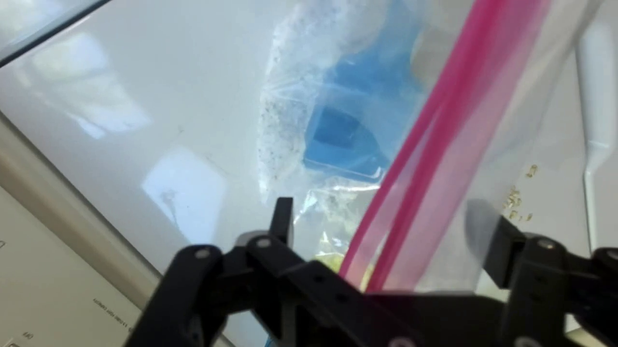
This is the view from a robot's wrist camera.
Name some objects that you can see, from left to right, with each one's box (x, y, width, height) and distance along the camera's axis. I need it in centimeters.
1. white appliance: [0, 0, 618, 312], 29.1 cm
2. white appliance: [0, 188, 140, 159], 29.5 cm
3. blue plastic object: [303, 0, 119, 183], 30.0 cm

